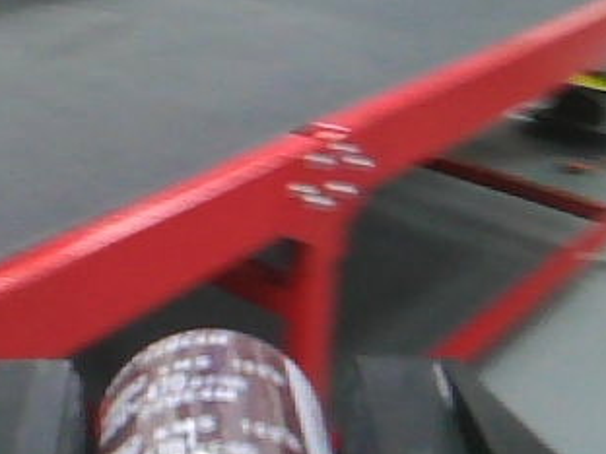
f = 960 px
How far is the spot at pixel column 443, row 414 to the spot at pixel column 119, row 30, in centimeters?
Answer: 111.6 centimeters
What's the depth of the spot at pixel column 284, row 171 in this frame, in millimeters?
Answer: 972 millimeters
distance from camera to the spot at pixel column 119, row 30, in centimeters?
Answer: 115.9 centimeters
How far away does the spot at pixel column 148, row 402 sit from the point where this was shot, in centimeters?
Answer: 9.9 centimeters
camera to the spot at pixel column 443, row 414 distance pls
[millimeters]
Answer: 101 millimeters
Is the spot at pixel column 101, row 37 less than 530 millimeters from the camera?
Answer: no
